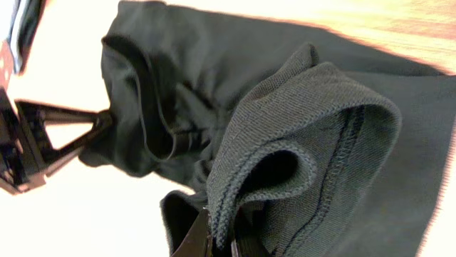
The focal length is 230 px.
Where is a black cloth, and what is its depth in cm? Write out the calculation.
Location: (238, 85)
Edge pixels: (115, 118), (441, 172)
Span in the image = √((441 − 115)² + (172 − 118)²) = 330 px
True span ≈ 29.3 cm
Depth = focal length × true span ÷ span in the image = 230 × 29.3 ÷ 330 = 20.4 cm
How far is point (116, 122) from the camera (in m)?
0.243
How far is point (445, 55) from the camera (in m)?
0.179
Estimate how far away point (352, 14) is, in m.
0.202
